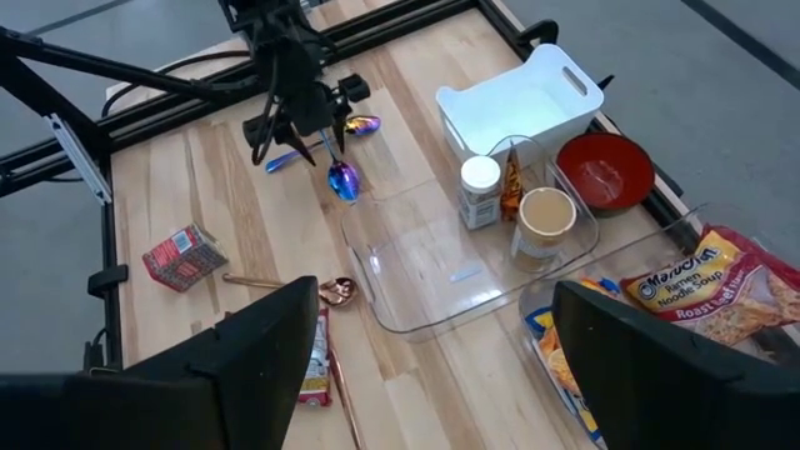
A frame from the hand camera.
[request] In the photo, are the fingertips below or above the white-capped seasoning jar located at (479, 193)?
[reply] below
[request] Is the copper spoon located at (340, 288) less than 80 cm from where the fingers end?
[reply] yep
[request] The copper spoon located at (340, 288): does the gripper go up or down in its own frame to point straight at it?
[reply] down
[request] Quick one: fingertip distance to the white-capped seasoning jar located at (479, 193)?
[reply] approx. 14.6 in
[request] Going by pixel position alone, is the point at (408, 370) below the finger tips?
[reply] yep
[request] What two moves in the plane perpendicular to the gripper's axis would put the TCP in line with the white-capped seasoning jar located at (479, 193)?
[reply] 3.1 in right, 2.9 in down
